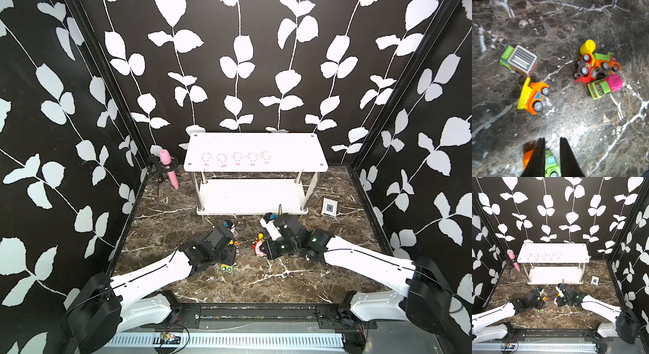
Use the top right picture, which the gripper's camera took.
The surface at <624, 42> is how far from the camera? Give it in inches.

9.2 inches

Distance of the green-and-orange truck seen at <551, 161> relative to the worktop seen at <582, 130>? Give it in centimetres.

7.3 centimetres

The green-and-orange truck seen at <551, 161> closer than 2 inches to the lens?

no

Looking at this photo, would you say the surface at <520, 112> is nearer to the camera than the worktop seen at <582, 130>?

yes

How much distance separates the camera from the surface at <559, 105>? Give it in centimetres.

17.4 centimetres

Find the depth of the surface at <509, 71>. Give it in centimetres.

15.3 centimetres

